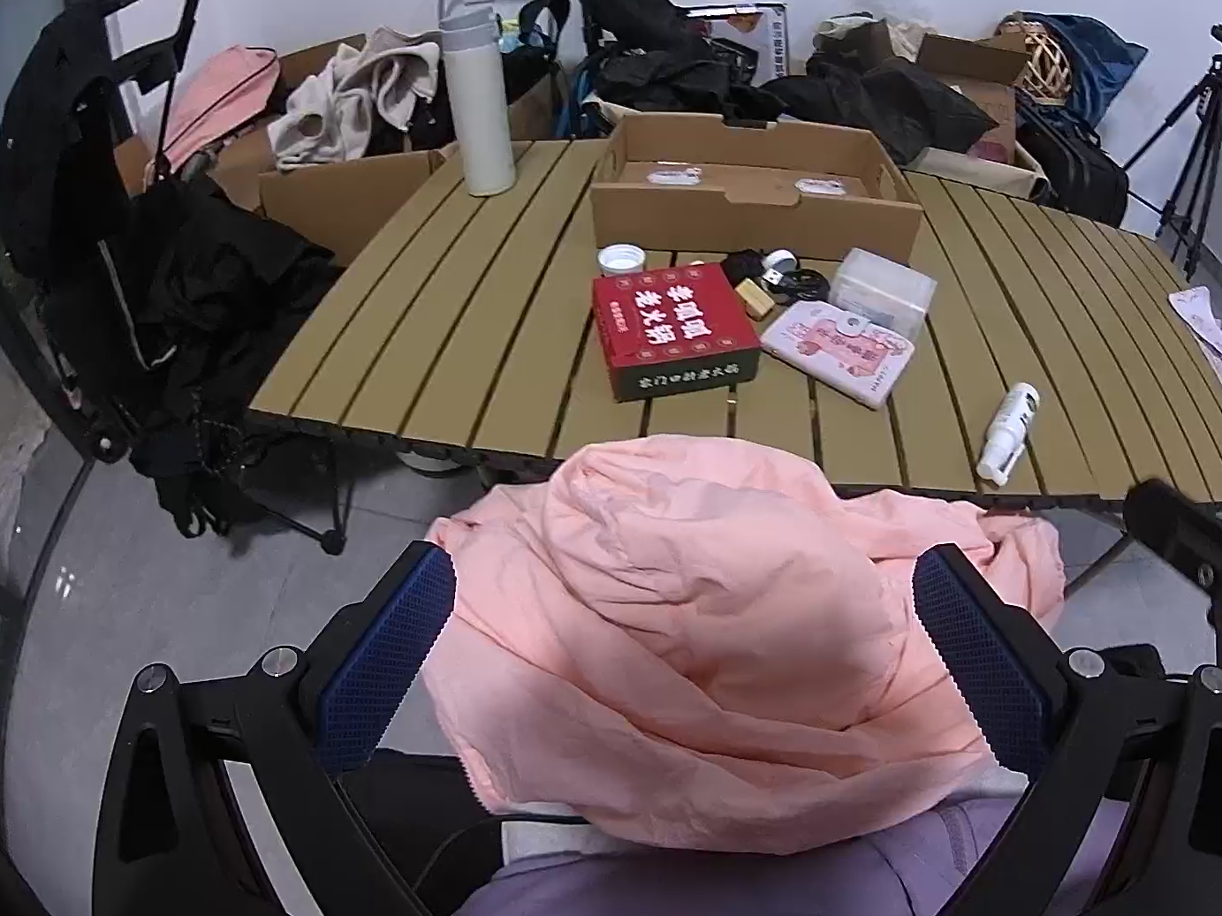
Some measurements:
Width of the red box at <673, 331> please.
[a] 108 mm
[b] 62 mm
a
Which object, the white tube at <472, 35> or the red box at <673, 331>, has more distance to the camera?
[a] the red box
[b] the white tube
b
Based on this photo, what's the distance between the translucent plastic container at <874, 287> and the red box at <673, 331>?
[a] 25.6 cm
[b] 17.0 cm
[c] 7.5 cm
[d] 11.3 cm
b
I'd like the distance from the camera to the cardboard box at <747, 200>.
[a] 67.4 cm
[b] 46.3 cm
b
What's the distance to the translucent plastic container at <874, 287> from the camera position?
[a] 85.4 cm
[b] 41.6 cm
b
